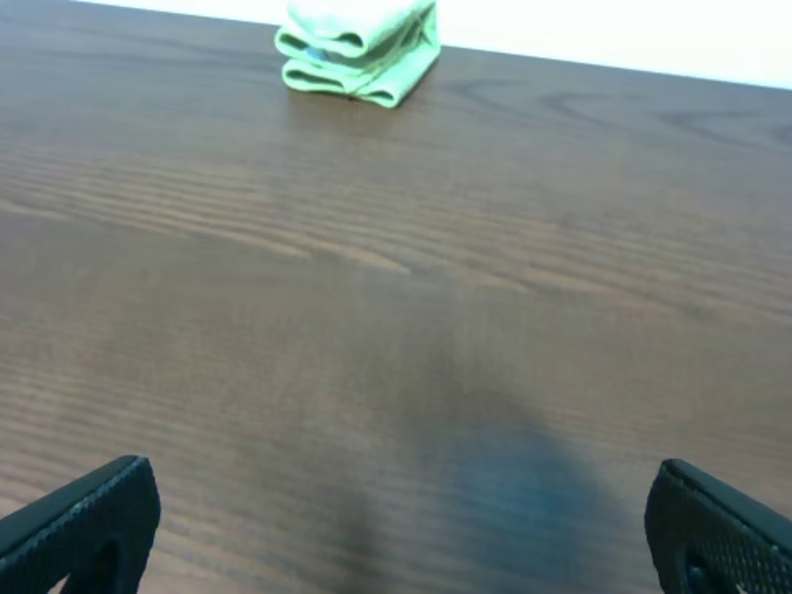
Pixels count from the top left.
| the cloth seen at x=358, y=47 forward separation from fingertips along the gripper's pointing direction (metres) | 0.407 |
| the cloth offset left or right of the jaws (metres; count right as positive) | -0.033 |
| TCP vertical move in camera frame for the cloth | up |
